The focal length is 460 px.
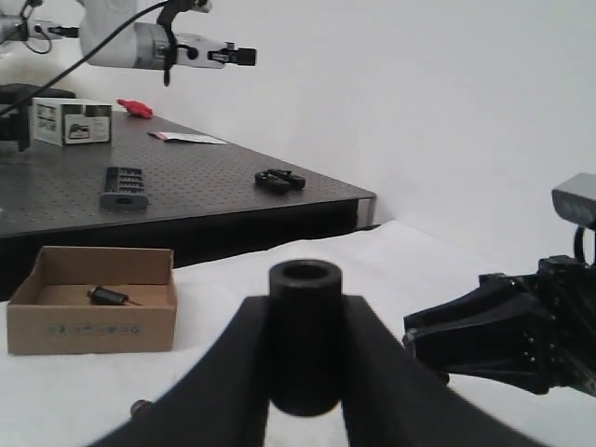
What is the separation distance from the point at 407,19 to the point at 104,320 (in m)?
0.825

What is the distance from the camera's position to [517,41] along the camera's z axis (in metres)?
0.819

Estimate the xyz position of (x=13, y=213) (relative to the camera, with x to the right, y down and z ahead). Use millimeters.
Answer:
(-381, 13, 621)

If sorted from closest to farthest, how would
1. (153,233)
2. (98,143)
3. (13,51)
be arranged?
(153,233)
(98,143)
(13,51)

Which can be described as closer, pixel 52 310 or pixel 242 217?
pixel 52 310

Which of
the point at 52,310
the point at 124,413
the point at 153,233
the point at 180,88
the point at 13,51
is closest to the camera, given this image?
the point at 124,413

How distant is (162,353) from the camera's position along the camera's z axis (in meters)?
0.469

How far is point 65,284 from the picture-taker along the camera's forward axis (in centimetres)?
56.8

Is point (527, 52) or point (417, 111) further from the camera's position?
point (417, 111)

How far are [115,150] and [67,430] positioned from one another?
0.837 metres

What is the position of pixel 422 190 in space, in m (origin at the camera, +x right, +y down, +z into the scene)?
(0.265, -0.028, 0.986)

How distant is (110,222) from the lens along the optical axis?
0.643 m

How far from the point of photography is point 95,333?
447 mm

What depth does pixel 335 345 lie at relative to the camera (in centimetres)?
10.6

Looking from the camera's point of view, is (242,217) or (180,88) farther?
(180,88)

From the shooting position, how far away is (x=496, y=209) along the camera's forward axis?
879 mm

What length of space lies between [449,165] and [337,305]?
34.96 inches

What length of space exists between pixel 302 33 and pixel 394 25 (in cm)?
27.7

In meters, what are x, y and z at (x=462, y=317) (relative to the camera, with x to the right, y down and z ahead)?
(0.101, 0.070, 0.284)

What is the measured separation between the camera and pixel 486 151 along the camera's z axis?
2.885ft

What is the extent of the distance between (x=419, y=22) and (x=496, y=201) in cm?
39.3

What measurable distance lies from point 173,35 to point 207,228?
0.328 meters

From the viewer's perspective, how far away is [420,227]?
39.37 inches
